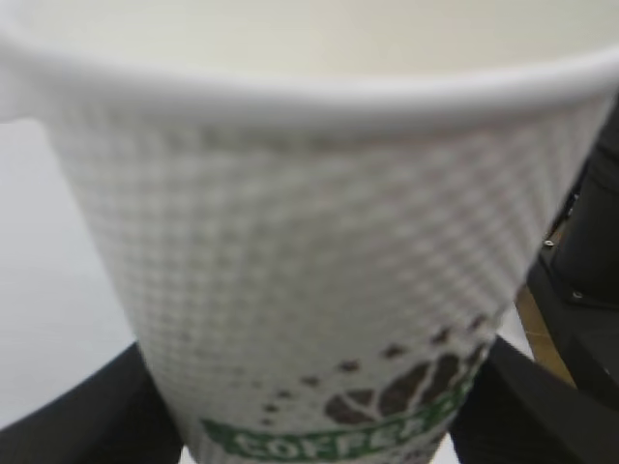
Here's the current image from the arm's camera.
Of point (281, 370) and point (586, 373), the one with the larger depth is point (586, 373).
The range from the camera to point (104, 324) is 0.341 m.
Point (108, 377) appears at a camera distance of 0.085 m.
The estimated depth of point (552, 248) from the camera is 0.384 m.
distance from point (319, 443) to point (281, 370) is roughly 0.017 m
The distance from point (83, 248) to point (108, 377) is 0.361 m.
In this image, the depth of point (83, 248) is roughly 0.410 m.
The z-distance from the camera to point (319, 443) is 0.069 m.
